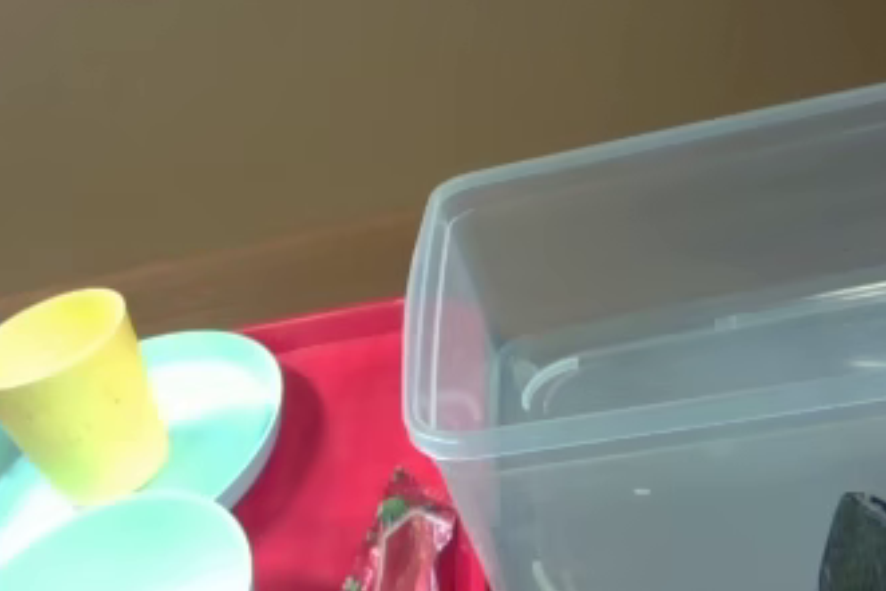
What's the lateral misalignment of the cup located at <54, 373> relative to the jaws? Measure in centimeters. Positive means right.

-15.0

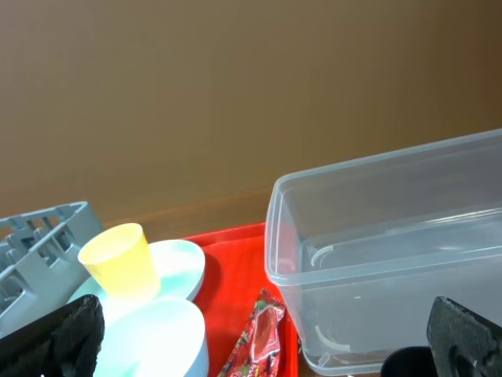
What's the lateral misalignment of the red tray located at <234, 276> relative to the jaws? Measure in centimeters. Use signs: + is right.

-4.0

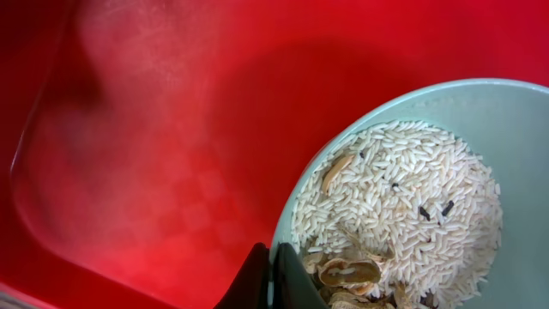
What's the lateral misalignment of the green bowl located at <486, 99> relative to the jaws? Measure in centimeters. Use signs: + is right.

7.6

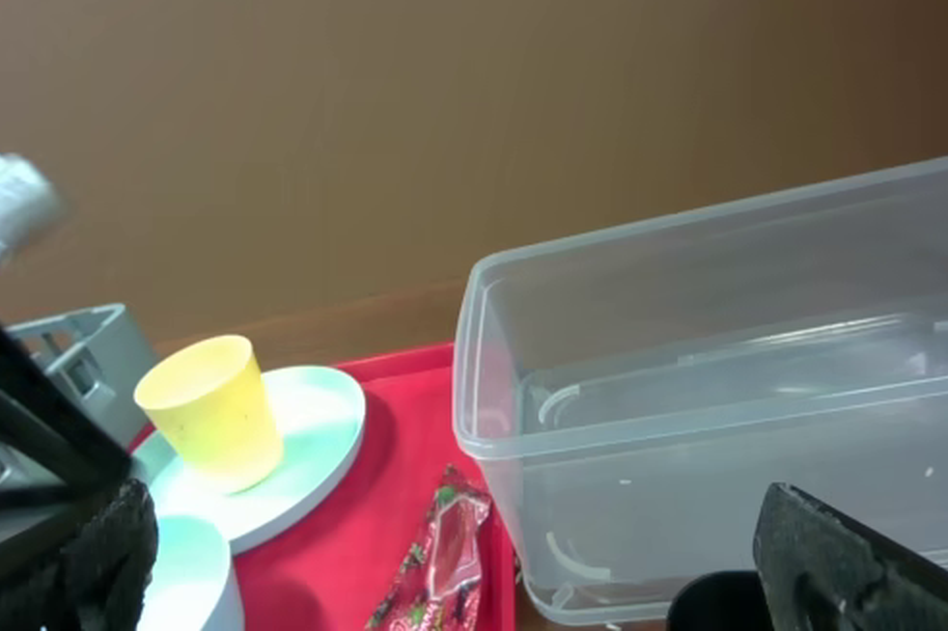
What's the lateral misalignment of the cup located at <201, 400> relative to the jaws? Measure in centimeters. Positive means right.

-15.1

